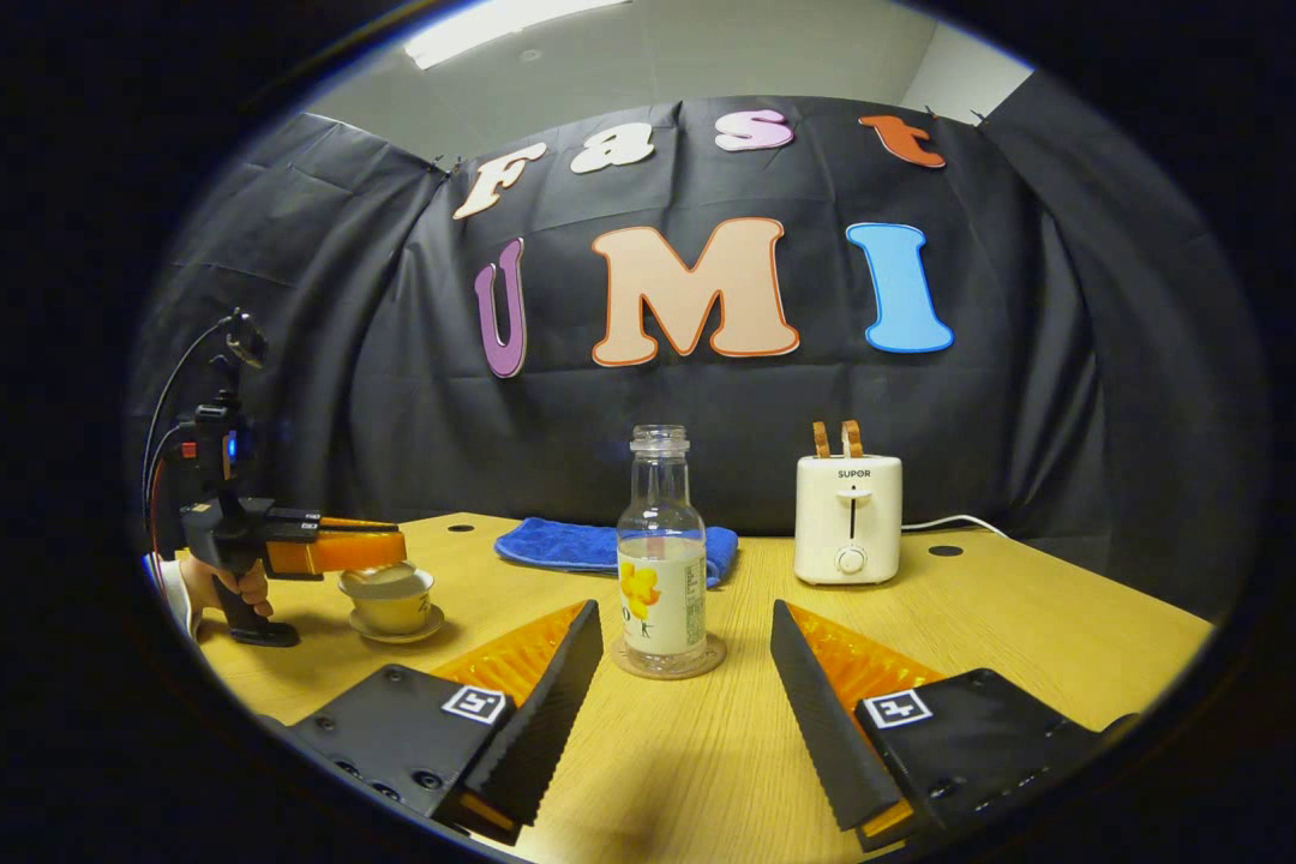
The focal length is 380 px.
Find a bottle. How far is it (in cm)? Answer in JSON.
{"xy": [658, 529], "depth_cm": 23.1}
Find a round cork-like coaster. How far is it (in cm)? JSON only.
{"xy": [712, 652], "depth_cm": 26.5}
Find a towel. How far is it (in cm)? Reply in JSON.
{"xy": [546, 544], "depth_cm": 51.6}
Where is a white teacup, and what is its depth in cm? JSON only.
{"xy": [387, 589], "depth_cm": 20.8}
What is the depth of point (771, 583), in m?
0.431
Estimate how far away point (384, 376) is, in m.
0.885
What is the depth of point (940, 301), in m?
0.535
